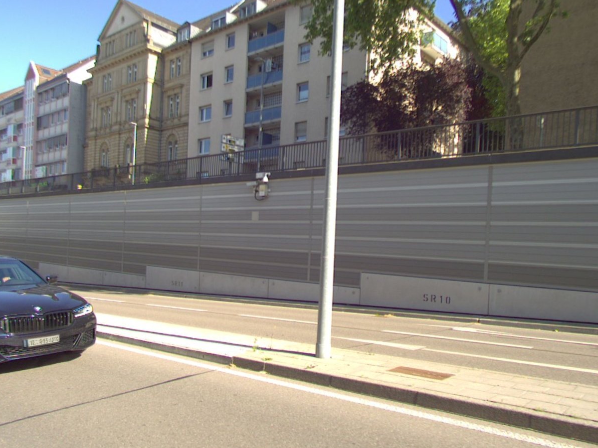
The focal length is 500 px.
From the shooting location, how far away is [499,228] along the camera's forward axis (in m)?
13.2

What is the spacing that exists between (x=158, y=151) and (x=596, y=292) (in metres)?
42.7

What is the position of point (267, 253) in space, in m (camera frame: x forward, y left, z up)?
(18.41, 1.18, -1.07)

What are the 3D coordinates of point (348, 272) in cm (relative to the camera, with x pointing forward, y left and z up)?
(1610, -160, -153)

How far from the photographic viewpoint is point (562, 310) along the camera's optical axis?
1211 cm

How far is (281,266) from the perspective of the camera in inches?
704

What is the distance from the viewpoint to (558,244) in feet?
40.4

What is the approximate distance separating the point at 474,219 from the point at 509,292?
6.83 feet

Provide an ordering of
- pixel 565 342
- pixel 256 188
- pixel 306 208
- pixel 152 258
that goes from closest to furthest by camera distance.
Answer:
pixel 565 342 < pixel 306 208 < pixel 256 188 < pixel 152 258

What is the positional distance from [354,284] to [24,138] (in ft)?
204

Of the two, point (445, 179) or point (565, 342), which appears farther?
point (445, 179)

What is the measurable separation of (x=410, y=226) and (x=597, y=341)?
19.2 feet

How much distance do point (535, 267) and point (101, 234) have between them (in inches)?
837

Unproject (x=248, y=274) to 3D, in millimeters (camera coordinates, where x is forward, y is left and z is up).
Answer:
(18965, 1943, -1889)

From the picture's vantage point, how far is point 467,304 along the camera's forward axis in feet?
44.4

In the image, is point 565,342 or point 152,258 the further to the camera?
point 152,258

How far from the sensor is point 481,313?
1329 centimetres

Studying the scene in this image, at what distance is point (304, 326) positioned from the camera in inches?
433

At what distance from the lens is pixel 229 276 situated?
19601 mm

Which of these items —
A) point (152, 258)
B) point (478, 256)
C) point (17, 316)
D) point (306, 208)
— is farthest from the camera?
point (152, 258)

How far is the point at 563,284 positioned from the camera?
1219 cm

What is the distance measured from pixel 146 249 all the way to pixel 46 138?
1813 inches
